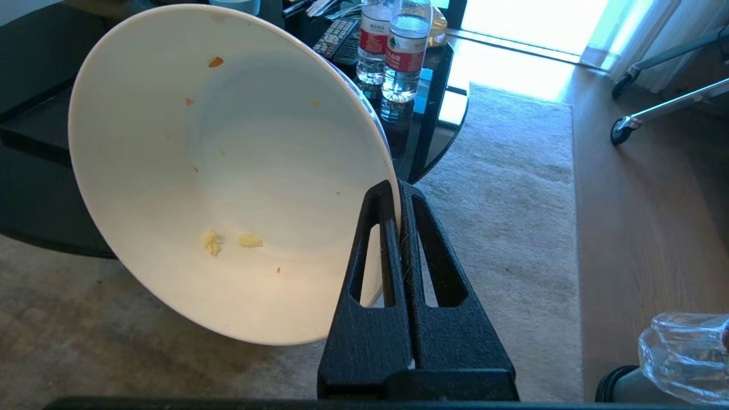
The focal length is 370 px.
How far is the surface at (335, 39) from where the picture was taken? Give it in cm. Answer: Around 76.3 centimeters.
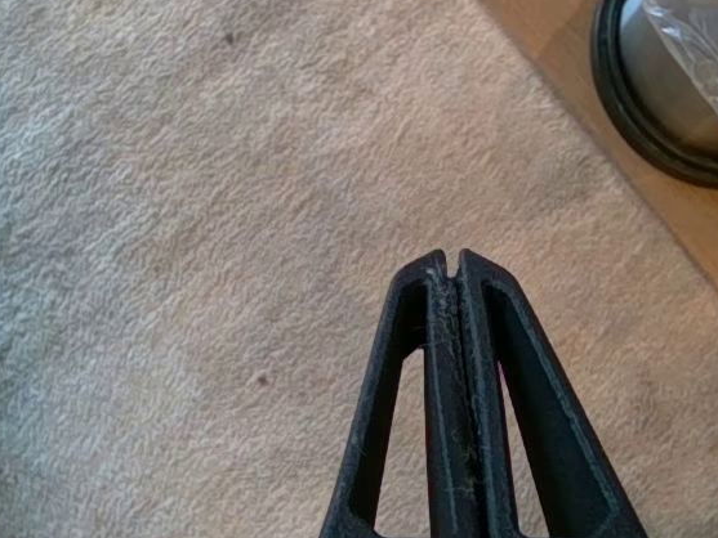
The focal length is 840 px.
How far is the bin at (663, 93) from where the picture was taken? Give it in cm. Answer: Around 65.5 centimeters.
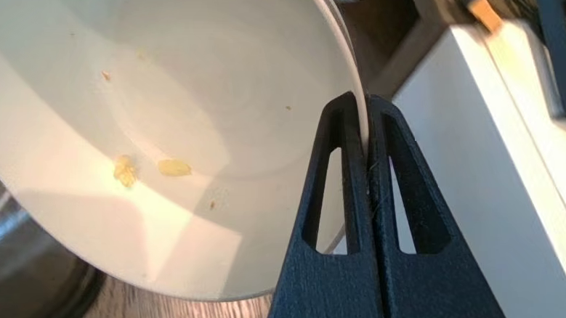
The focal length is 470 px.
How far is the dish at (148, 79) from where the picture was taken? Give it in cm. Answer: Around 18.0 centimeters.
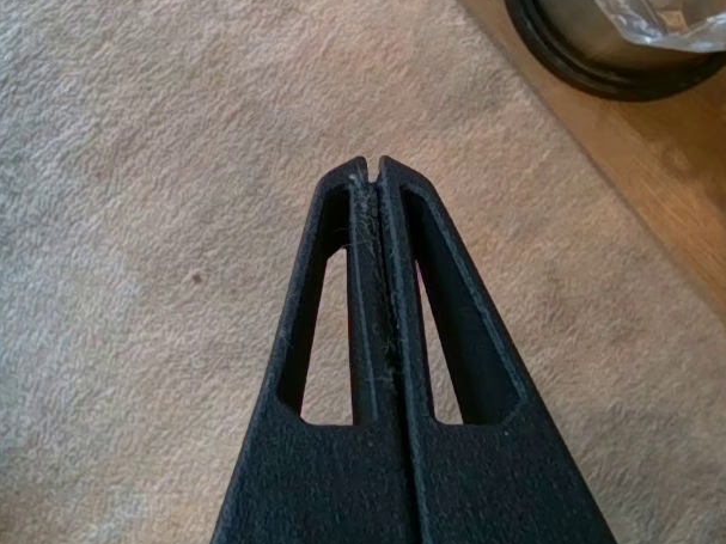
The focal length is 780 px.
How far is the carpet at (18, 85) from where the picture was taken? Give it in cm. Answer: Around 65.7 centimeters.
